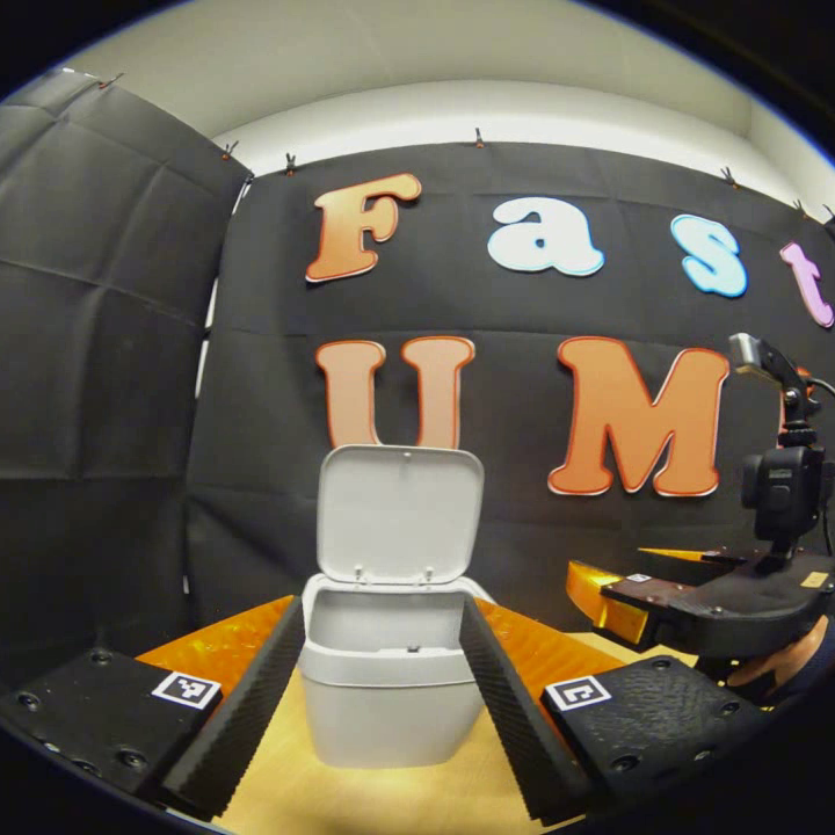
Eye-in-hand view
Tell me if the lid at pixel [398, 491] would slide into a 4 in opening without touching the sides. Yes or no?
no
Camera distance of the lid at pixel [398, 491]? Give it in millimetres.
485
